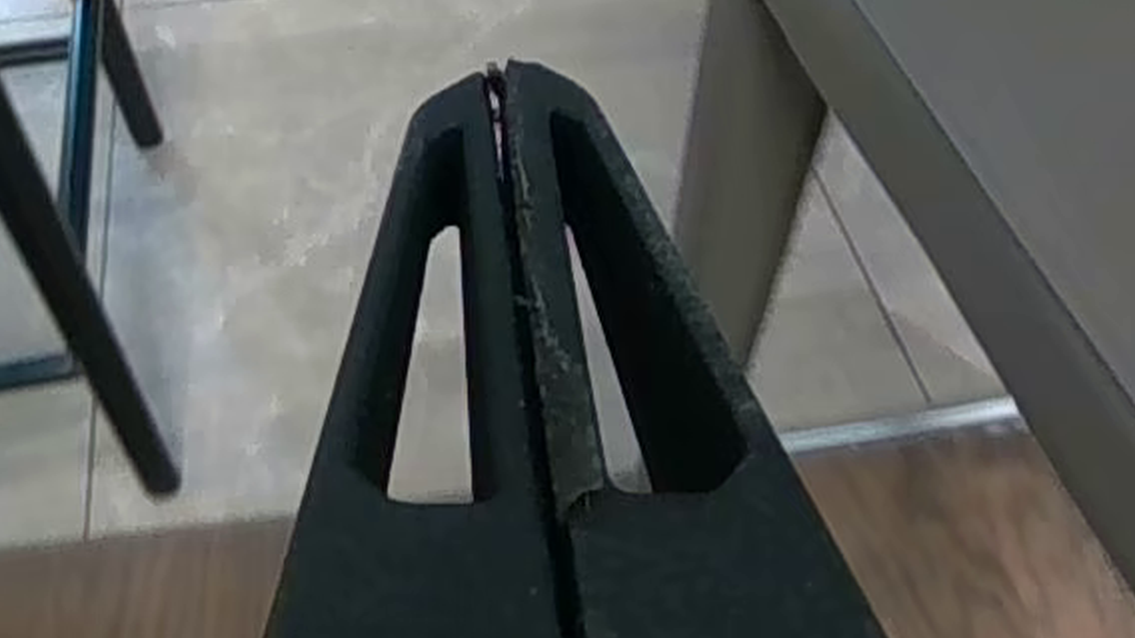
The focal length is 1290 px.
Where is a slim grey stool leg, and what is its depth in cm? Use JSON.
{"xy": [756, 107], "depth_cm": 47.0}
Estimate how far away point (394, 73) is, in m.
1.215
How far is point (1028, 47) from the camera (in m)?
0.332
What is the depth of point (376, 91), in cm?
119.6
